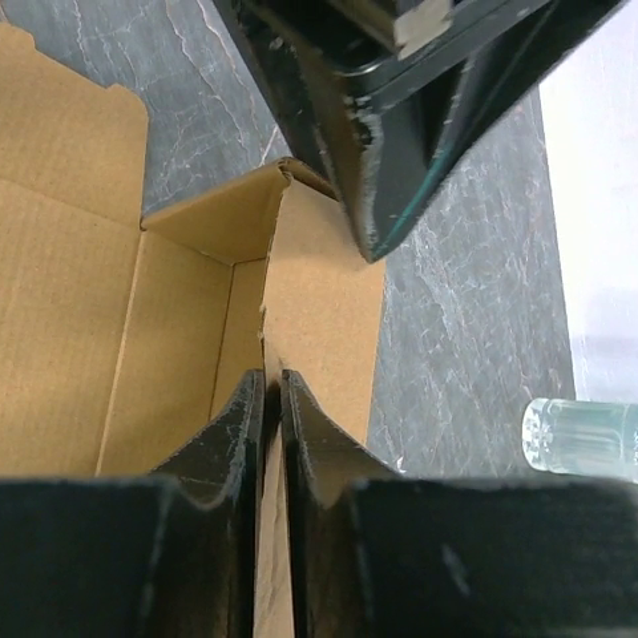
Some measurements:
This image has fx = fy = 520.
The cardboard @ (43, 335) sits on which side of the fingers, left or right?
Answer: Left.
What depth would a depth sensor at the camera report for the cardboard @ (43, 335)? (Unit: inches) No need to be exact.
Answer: Approximately 7in.
